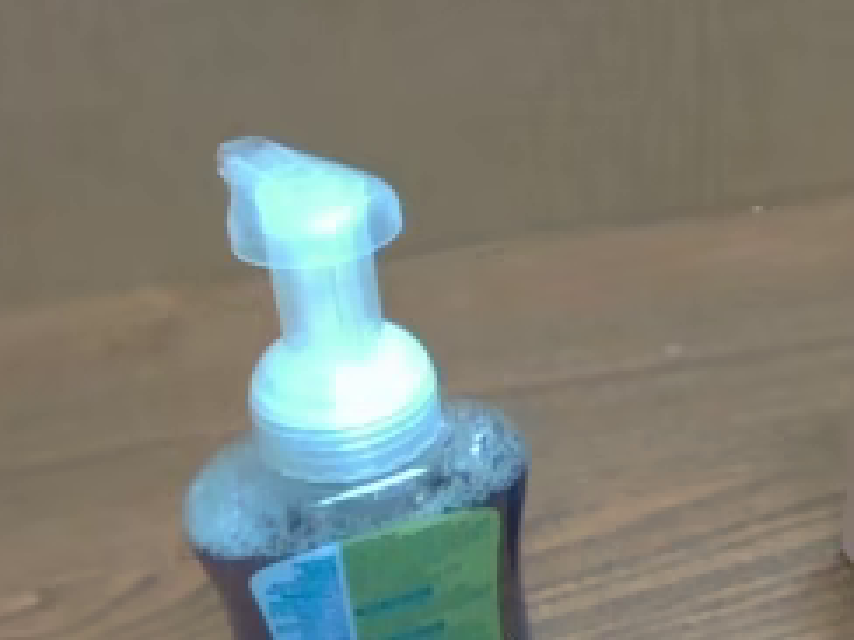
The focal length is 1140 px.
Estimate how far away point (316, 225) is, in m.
0.233
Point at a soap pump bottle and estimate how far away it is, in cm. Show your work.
Pixel: (351, 508)
Endpoints: (191, 492), (526, 465)
Apparent size = √((526 - 191)² + (492 - 465)²) = 336 px
Actual size ≈ 7.8 cm
Depth = focal length · actual size / apparent size = 1140 · 7.8 / 336 = 26.5 cm
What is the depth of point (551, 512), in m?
0.411
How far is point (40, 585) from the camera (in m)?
0.396
